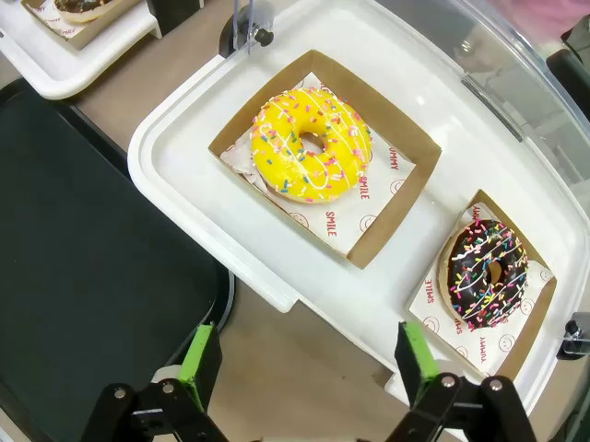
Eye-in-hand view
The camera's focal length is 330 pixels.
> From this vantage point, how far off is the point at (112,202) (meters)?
Approximately 0.244 meters.
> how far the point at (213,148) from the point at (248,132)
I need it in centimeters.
That's roughly 3.3 centimeters.
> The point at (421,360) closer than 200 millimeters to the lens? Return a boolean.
true
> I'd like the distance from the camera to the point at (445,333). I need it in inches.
The point at (445,333) sits about 10.2 inches away.
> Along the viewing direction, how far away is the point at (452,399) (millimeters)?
Maybe 81 millimeters.
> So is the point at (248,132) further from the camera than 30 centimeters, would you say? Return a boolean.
false
